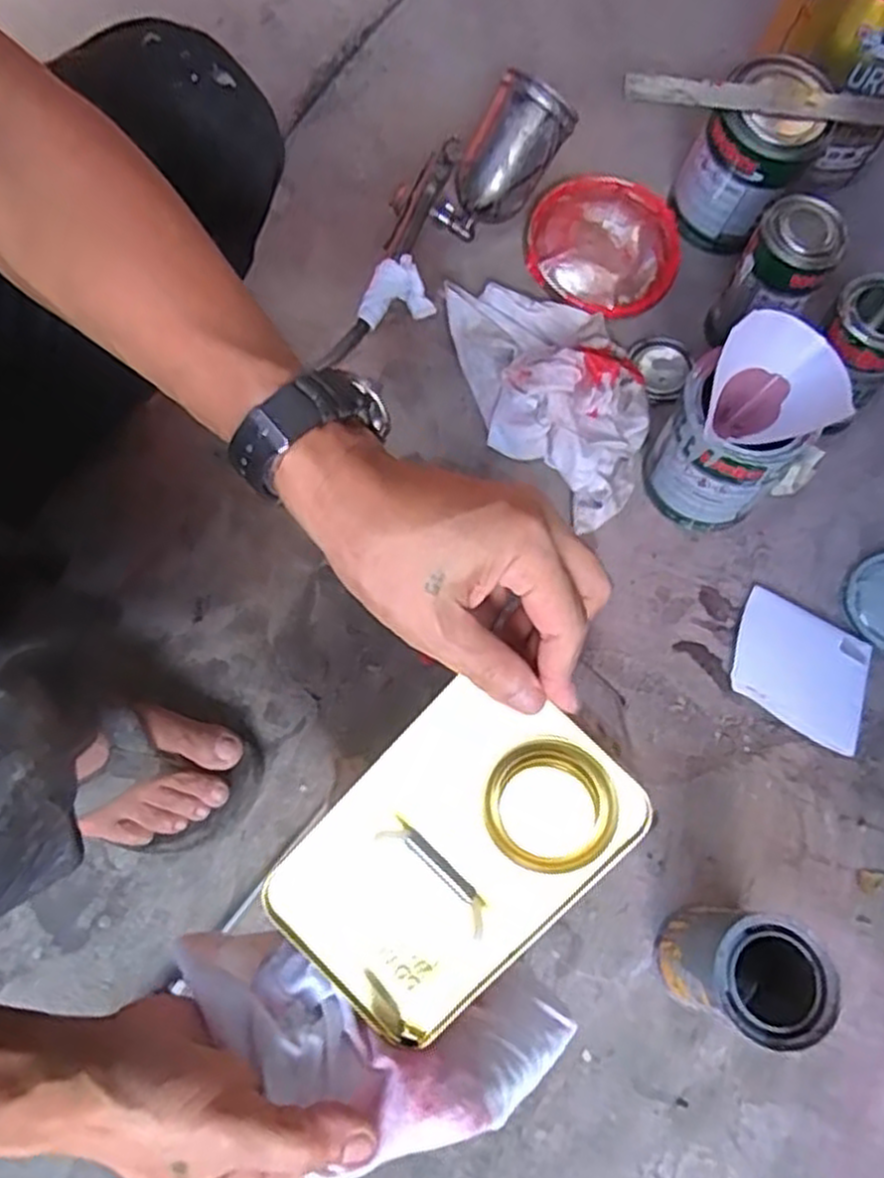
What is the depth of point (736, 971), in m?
0.47
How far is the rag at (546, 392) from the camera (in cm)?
70.7
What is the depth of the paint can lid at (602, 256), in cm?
76.9
